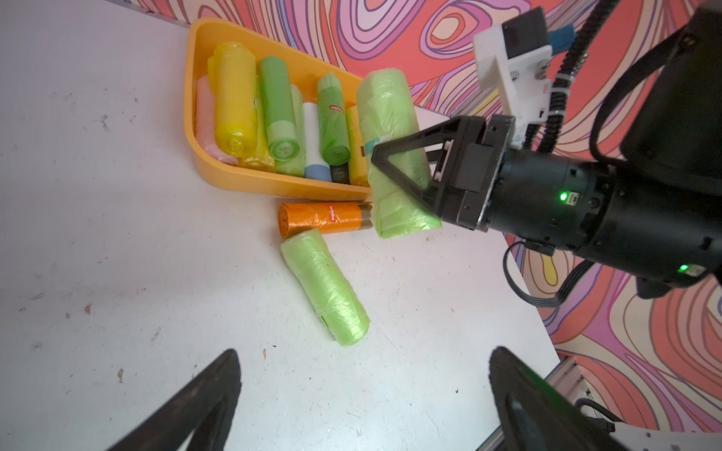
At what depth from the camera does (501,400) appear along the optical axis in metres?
0.087

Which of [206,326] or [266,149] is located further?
[266,149]

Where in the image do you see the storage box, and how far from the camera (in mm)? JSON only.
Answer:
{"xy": [249, 179], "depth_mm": 299}

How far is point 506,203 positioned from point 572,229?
0.038m

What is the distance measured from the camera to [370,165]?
0.753 feet

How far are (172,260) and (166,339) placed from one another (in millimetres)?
76

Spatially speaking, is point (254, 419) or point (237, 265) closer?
point (254, 419)

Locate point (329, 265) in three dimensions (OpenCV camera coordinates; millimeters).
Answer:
(-41, 52, 318)

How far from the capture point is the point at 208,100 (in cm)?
32.2

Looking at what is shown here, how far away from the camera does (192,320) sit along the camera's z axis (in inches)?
10.38

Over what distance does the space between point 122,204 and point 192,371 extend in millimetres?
182

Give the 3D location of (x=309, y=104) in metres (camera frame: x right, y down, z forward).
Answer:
(-0.088, -0.184, 0.422)

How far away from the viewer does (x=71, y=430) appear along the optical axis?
0.197m

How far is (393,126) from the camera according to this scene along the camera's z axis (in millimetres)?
218

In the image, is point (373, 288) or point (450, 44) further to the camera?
point (450, 44)

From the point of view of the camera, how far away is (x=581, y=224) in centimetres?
15.1

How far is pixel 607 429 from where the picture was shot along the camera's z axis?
0.346 m

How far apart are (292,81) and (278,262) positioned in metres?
0.310
